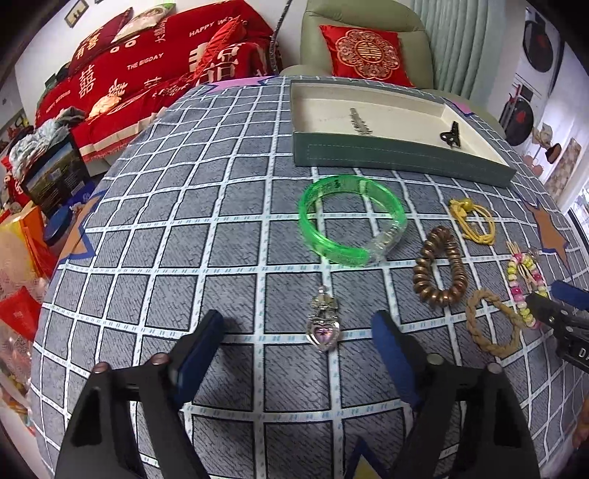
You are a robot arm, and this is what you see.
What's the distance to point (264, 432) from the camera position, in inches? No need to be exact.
3
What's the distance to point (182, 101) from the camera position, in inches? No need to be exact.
14
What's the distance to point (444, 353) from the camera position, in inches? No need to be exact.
4
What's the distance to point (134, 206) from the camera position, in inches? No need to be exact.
7
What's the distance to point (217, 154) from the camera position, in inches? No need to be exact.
8
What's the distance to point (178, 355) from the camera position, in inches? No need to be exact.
3
